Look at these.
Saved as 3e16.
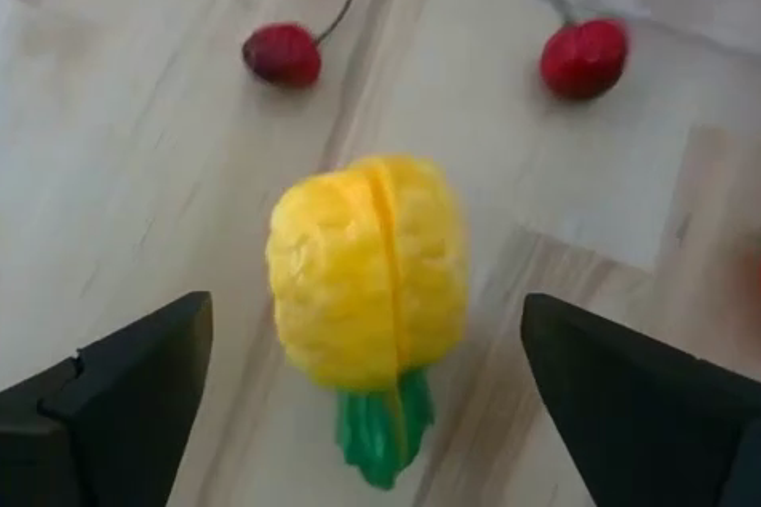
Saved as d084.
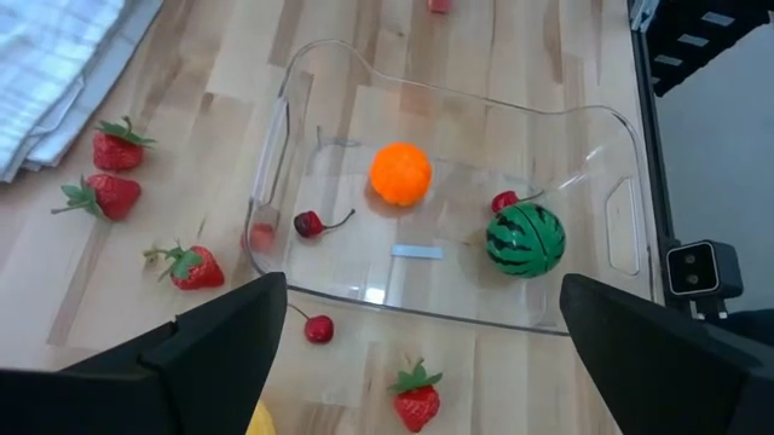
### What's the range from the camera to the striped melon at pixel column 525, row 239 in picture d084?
301 mm.

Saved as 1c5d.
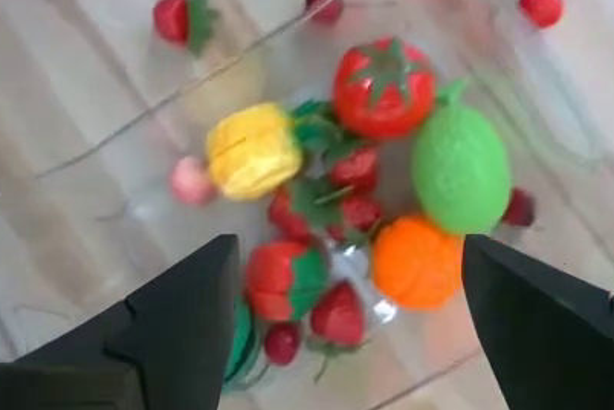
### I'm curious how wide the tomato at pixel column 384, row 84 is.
53 mm.

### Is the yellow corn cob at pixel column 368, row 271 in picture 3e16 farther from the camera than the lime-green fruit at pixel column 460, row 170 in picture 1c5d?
Nope.

